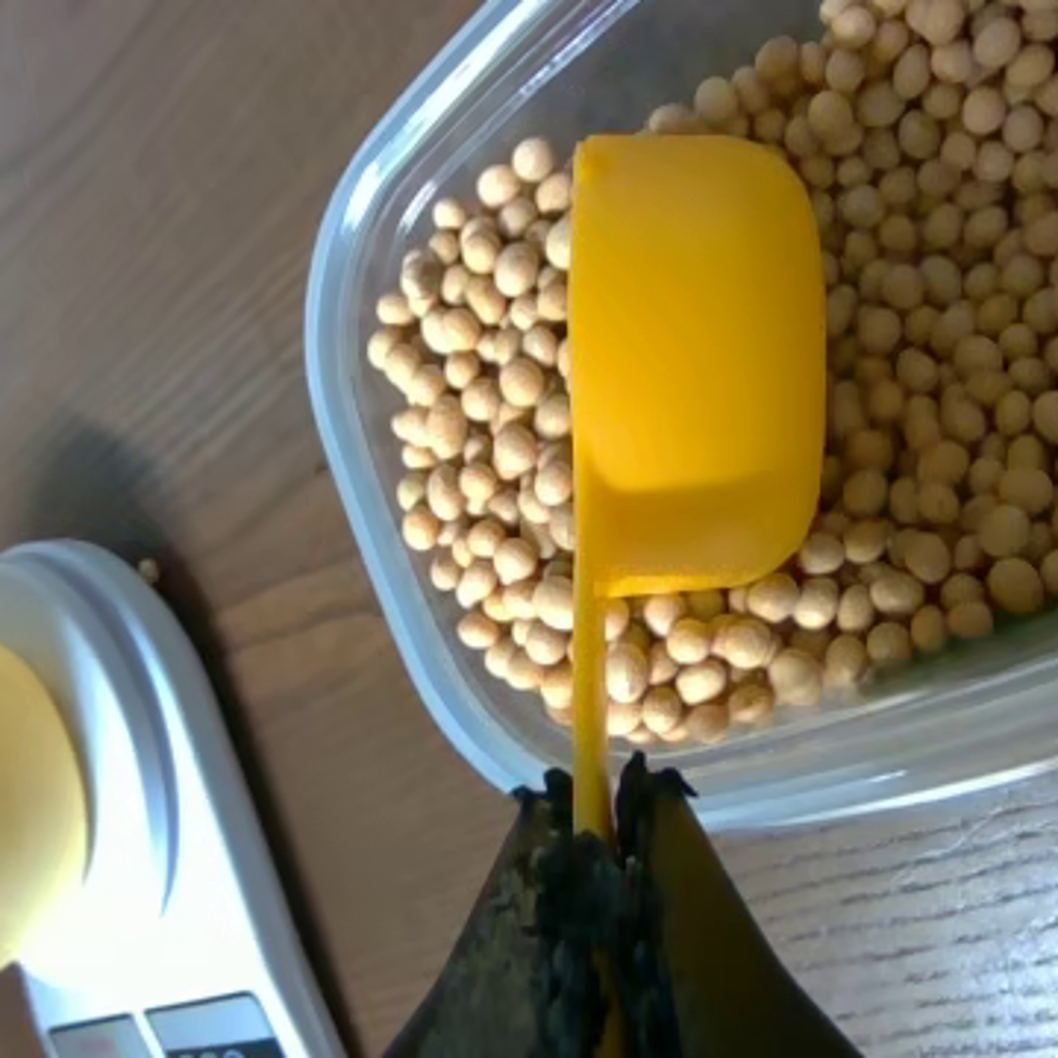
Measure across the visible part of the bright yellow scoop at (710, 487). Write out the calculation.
Actual size ~ 3.0 cm
Endpoints: (577, 487), (818, 487)
Size in pixels = 818 - 577 = 241 px
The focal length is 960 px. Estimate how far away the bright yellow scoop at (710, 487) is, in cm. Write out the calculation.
Depth = focal length * actual size / size in pixels = 960 * 3.0 / 241 = 12.0 cm
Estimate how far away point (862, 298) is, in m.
0.14
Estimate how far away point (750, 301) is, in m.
0.11
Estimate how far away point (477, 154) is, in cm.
14.9
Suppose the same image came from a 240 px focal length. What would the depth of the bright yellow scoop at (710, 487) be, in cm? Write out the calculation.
Depth = focal length * actual size / size in pixels = 240 * 3.0 / 241 = 3.0 cm
